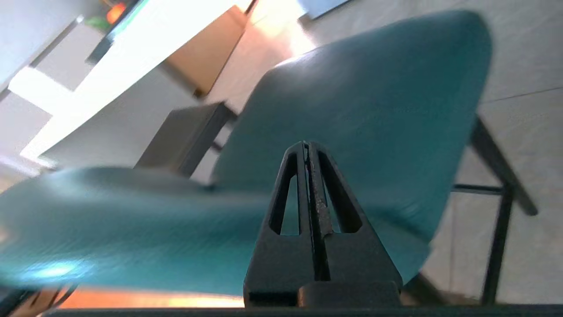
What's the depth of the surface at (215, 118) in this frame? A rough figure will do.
Somewhere near 81 cm.
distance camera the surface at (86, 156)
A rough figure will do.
I'd estimate 111 cm.
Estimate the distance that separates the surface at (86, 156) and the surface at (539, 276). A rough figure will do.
My estimate is 145 cm.
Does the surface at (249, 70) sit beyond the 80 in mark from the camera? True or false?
True.
